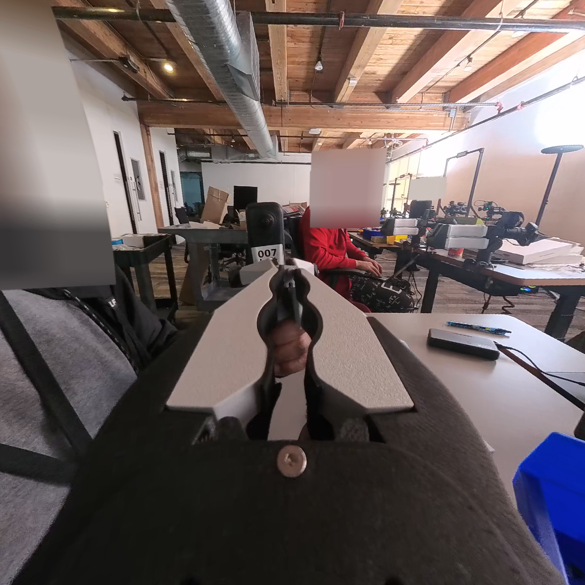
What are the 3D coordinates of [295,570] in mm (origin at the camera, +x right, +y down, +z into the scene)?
(0, 43, 38)

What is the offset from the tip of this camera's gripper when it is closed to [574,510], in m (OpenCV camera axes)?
(0.274, 0.225, 0.084)

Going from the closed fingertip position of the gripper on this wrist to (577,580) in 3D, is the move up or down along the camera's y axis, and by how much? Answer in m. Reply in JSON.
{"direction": "down", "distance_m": 0.264}

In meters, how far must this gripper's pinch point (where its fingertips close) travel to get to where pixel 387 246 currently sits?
2.615

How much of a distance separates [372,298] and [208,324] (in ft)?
4.520

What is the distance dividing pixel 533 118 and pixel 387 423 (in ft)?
19.738

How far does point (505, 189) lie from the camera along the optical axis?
169.29 inches

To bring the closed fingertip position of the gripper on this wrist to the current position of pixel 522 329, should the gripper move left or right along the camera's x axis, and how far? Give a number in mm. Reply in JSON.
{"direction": "right", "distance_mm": 606}

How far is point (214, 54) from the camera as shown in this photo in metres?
2.408

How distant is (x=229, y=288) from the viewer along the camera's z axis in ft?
8.789

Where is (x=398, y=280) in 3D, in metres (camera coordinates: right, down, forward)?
(0.687, -0.076, 1.593)

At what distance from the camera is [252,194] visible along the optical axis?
4.230 meters

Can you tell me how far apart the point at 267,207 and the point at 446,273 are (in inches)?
63.61

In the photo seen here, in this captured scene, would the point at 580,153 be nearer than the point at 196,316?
No

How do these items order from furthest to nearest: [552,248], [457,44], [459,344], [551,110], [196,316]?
[551,110], [457,44], [196,316], [552,248], [459,344]

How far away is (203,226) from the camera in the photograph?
203.6 centimetres

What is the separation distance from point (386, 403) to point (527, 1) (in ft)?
17.081

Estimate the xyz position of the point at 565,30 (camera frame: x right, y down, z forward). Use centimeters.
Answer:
(284.9, -273.8, 256.3)

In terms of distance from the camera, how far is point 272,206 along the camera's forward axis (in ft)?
0.963

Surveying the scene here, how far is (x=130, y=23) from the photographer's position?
334.2cm

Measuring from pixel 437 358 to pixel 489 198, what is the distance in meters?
5.606

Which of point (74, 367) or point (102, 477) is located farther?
point (74, 367)

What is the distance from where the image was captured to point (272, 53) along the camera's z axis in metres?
3.478

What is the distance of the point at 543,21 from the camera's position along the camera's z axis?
2.509 meters

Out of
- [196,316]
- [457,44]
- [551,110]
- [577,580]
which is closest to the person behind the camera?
[577,580]

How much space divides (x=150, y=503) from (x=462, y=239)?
1.514m

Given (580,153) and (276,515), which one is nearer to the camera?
(276,515)
